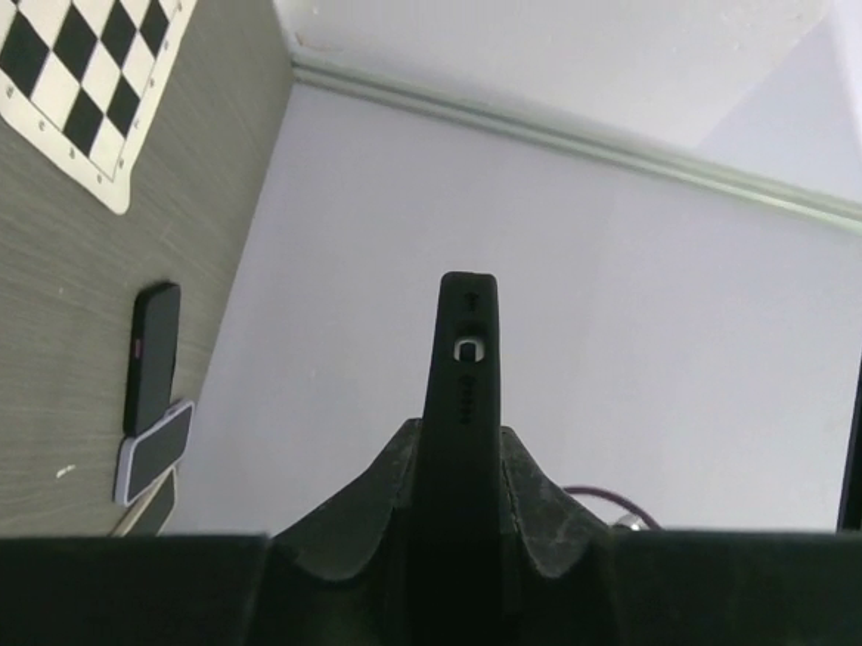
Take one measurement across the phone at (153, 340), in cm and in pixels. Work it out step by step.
True span: about 15.4 cm
Edge pixels: (145, 430), (159, 283)
Span in the image = sqrt((159 - 145)^2 + (430 - 283)^2) = 148 px
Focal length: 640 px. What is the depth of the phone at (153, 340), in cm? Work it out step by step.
Depth = focal length * true span / span in the image = 640 * 15.4 / 148 = 66.6 cm
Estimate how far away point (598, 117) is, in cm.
89.8
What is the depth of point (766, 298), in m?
0.966
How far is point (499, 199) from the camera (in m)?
0.937
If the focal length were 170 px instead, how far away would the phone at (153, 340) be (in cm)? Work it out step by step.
Depth = focal length * true span / span in the image = 170 * 15.4 / 148 = 17.7 cm
